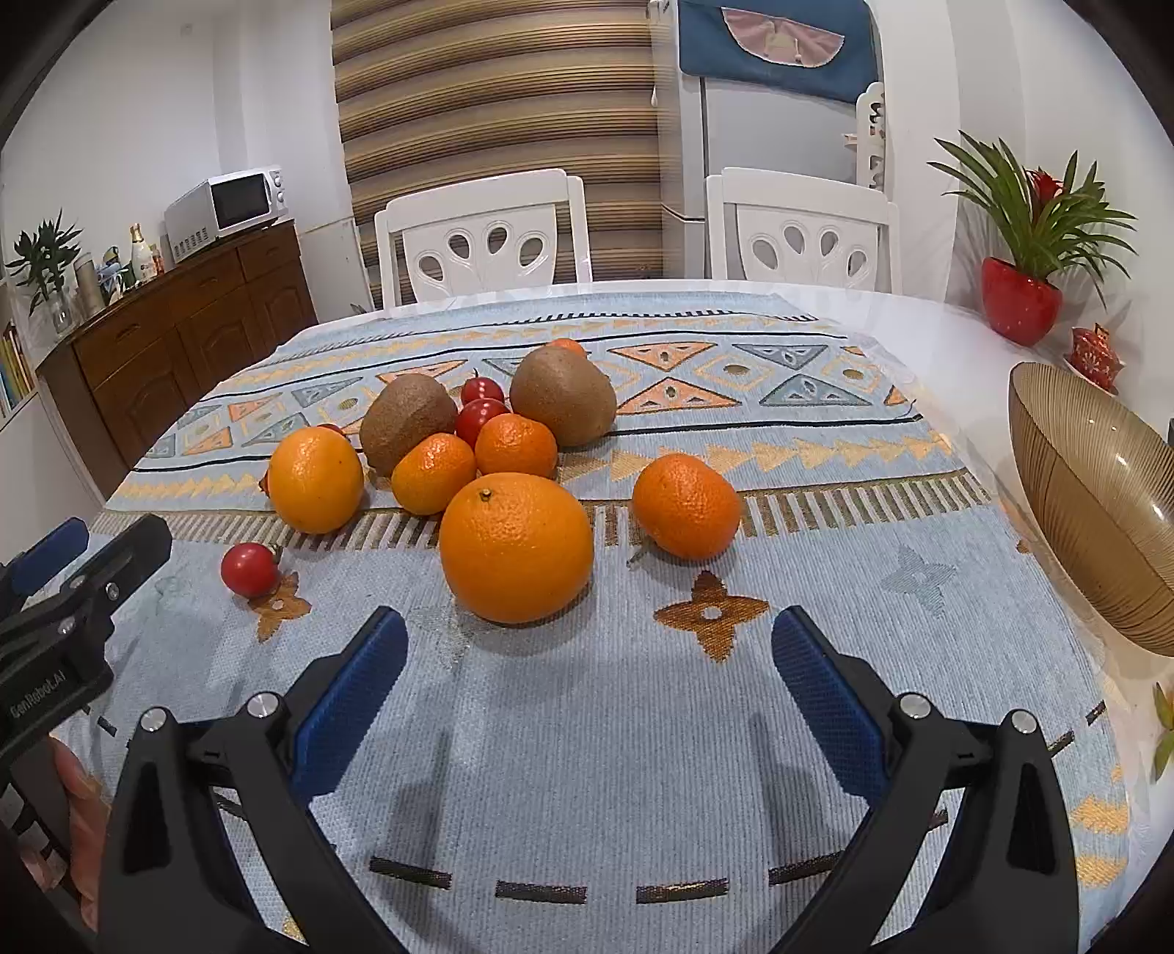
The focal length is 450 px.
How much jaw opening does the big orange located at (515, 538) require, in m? Approximately 0.054 m.
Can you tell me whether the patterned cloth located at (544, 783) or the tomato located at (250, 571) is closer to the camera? The patterned cloth.
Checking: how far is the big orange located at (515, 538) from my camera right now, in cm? Approximately 14.4 cm.
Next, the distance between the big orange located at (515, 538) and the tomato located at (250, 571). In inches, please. Approximately 5.6 in.
